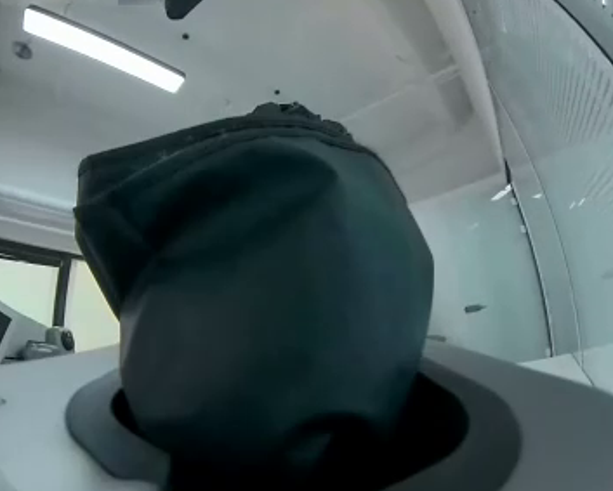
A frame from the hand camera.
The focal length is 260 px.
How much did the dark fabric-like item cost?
Can't tell from the photo.
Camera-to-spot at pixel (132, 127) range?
approximately 2.73 metres
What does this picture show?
A large dark, fabric-like object fills the middle of the view above a pale surface, in a room with a white ceiling, a long bright light and glass panels on the right.
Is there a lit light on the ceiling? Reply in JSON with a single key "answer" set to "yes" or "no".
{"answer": "yes"}
